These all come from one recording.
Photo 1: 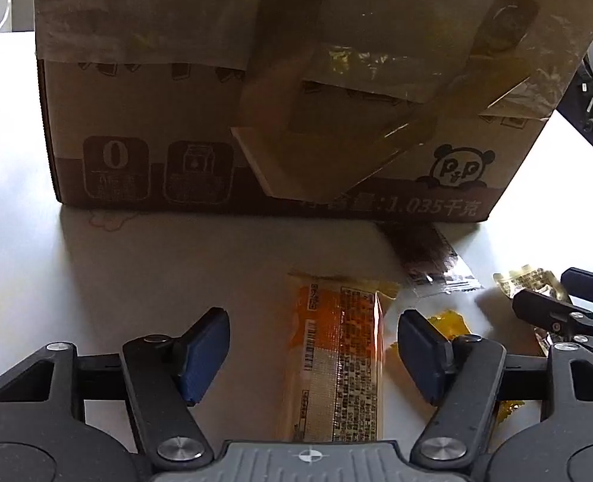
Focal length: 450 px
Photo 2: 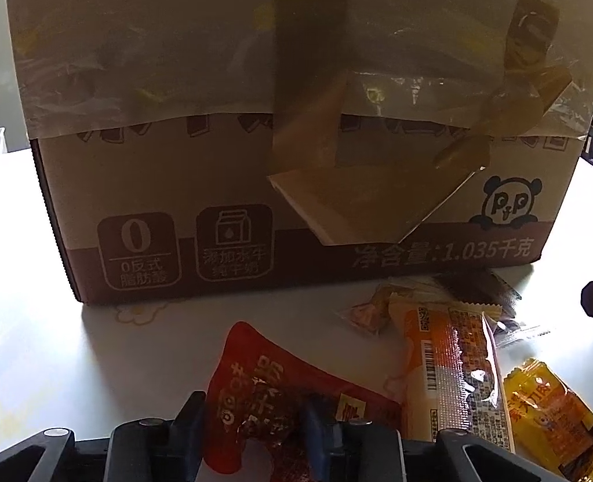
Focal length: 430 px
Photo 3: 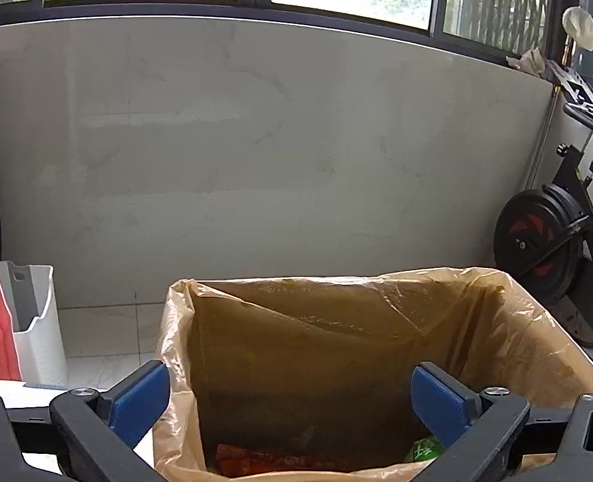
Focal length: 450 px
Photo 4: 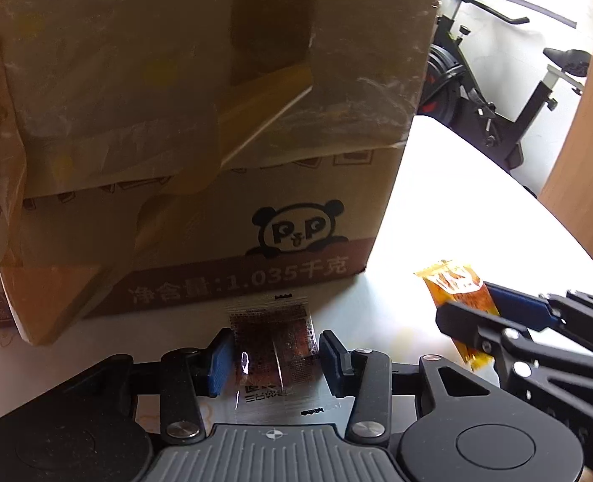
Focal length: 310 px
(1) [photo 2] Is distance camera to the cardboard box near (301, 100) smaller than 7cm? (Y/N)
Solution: N
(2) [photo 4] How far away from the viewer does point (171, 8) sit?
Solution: 6.5cm
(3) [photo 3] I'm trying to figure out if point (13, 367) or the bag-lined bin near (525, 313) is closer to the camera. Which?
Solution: The bag-lined bin near (525, 313)
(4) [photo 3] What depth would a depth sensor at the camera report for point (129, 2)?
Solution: 124.3cm
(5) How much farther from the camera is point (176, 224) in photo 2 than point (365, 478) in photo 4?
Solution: 14.8cm
